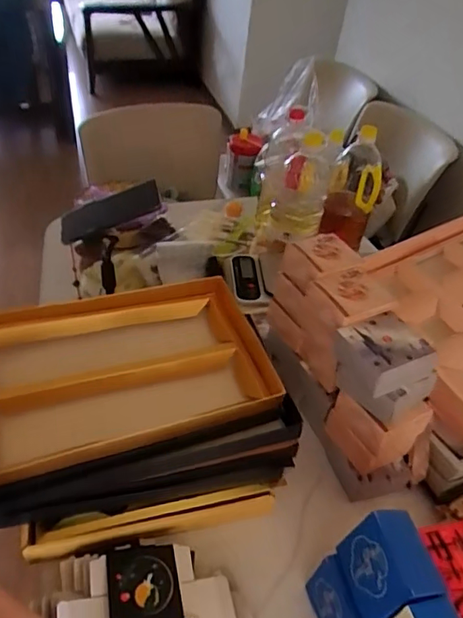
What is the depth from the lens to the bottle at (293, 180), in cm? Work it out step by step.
Edge pixels: (307, 132), (290, 241)
Physical size across the view: about 23.4 cm
Size in the image = sqrt((307 - 290)^2 + (241 - 132)^2) = 110 px
Focal length: about 500 px
Distance from the camera = focal length * physical size / size in the image = 500 * 23.4 / 110 = 106.4 cm
